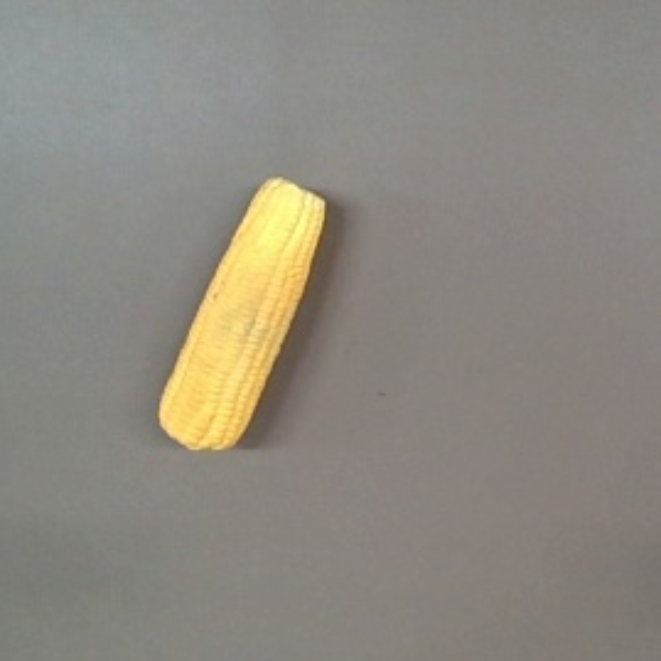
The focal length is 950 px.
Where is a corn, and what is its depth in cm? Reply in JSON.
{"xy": [244, 347], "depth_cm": 50.9}
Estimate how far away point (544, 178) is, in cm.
53.4
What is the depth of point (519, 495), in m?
0.561
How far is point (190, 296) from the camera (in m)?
0.548
